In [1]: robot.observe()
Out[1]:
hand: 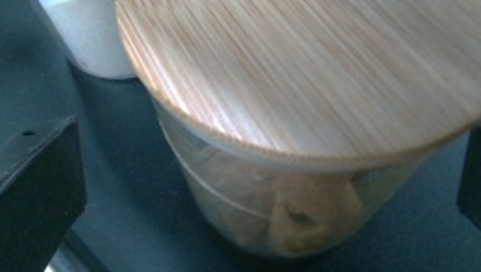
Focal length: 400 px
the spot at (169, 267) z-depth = 12.9 centimeters
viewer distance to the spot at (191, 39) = 6.2 centimeters
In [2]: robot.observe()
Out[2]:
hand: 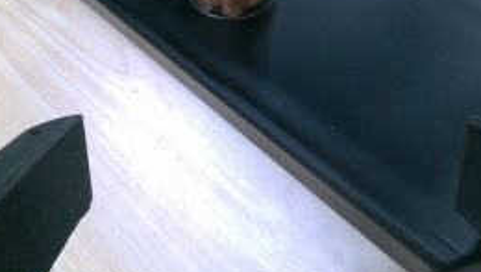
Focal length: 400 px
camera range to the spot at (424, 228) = 19.6 centimeters
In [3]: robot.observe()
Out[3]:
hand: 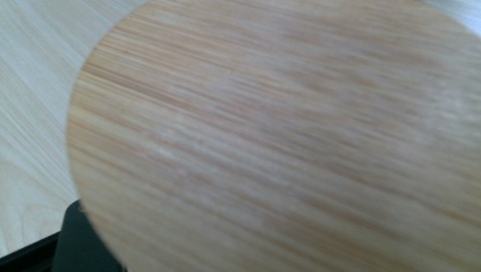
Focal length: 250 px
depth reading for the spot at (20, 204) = 12.5 centimeters
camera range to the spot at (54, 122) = 15.3 centimeters
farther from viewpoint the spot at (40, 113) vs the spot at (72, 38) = the spot at (72, 38)
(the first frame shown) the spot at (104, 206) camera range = 13.8 centimeters
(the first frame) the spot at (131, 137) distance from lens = 14.9 centimeters
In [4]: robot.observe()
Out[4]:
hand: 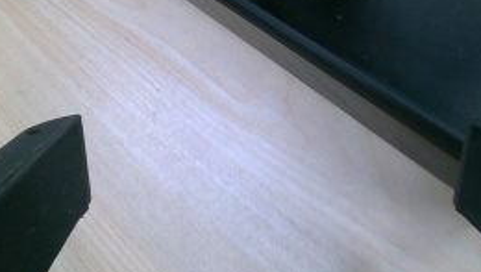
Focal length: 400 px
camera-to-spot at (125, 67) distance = 17.6 centimeters
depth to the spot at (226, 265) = 13.8 centimeters
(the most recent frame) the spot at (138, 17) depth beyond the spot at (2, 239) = 12.5 centimeters
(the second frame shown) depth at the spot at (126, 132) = 23.2 centimeters
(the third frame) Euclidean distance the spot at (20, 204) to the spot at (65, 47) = 12.7 centimeters
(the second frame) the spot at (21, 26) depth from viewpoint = 27.2 centimeters
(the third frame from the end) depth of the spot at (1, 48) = 26.2 centimeters
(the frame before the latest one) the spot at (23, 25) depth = 20.6 centimeters
